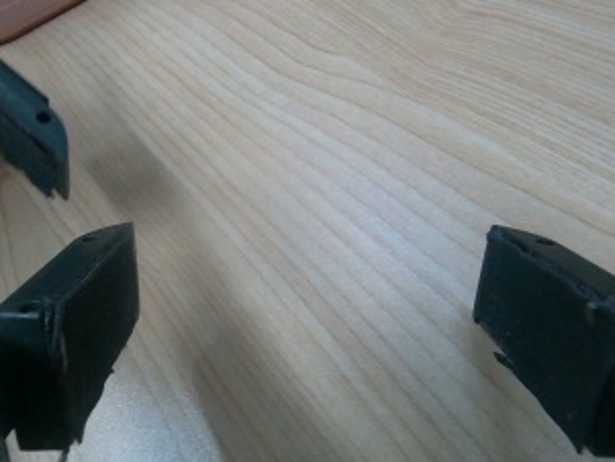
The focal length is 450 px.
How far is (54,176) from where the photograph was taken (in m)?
0.102

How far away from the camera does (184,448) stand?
10.2 centimetres

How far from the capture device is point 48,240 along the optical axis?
0.463 feet

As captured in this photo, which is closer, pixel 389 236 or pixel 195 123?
pixel 389 236

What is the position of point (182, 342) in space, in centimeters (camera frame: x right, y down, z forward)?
(-3.4, 3.0, 11.6)

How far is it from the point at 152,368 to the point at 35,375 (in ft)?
0.186

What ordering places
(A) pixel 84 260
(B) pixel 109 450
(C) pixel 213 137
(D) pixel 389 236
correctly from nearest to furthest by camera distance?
(A) pixel 84 260
(B) pixel 109 450
(D) pixel 389 236
(C) pixel 213 137

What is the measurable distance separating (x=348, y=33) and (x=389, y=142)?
61mm

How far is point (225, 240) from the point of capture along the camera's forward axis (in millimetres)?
132

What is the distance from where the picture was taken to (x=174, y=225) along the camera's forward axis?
13.8 centimetres

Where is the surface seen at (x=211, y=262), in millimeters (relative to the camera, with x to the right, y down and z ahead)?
(-28, 9, 129)

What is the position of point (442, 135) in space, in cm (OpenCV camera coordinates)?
(4.2, -3.0, 14.3)

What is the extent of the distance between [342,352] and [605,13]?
0.151 m

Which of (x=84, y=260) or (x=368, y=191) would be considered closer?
(x=84, y=260)

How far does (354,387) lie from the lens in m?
0.105

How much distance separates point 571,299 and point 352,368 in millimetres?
52

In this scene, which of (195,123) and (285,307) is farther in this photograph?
(195,123)

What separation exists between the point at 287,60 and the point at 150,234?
0.291ft

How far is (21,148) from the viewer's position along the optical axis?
101mm

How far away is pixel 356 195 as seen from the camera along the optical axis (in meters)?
0.135

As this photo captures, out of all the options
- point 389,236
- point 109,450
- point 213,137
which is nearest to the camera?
point 109,450

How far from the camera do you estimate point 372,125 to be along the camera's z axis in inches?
5.90

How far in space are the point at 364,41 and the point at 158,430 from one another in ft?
0.498
